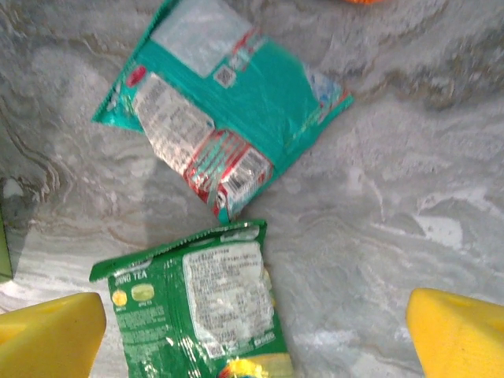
Prompt: Going sideways, which direction moves the gripper away from the green packet near column 193, row 299: right or left?
Response: right

Prompt: Moving the teal packet near column 226, row 105 toward the green packet near column 193, row 299: up or down, as seen in the picture?
Response: down

Prompt: which way do i move the gripper sideways to line up with the teal packet near column 226, row 105?
Response: left

Prompt: So if the arm pushes the gripper 49 mm forward, do the fingertips end up past the green packet near column 193, row 299 or not?
Response: nope

Prompt: Would the fingertips overshoot the level of the teal packet near column 226, row 105 were the gripper moved 200 mm forward along its axis?
Response: yep

